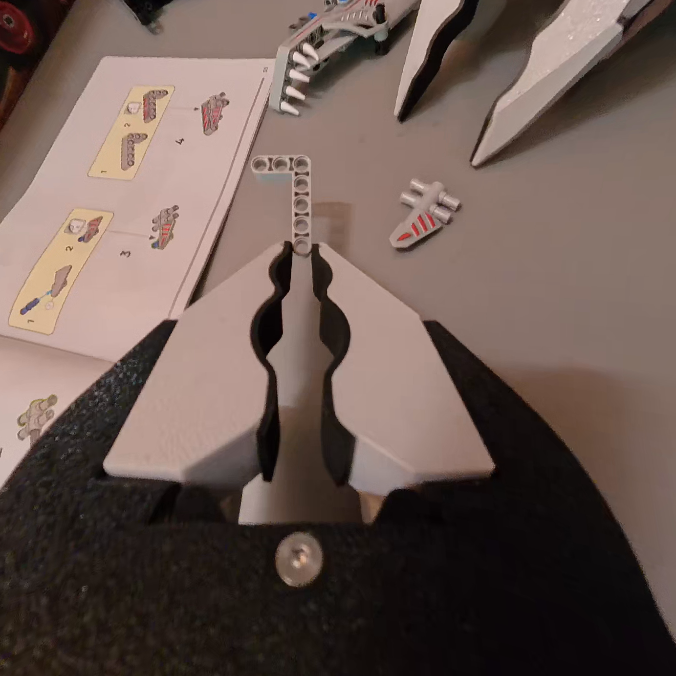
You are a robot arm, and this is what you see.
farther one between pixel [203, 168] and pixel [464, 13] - Pixel [203, 168]
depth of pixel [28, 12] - 21.8 cm
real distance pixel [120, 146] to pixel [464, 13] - 19.0 cm
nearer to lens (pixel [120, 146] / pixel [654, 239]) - Pixel [654, 239]
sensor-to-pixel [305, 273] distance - 17.6 cm
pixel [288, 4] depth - 22.6 cm
